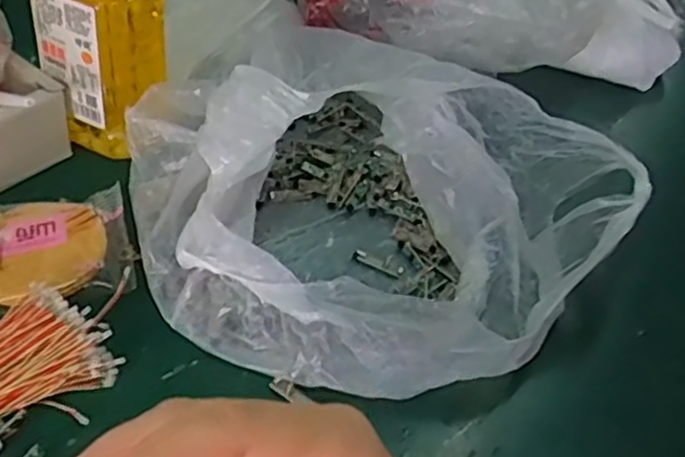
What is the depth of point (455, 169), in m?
0.434
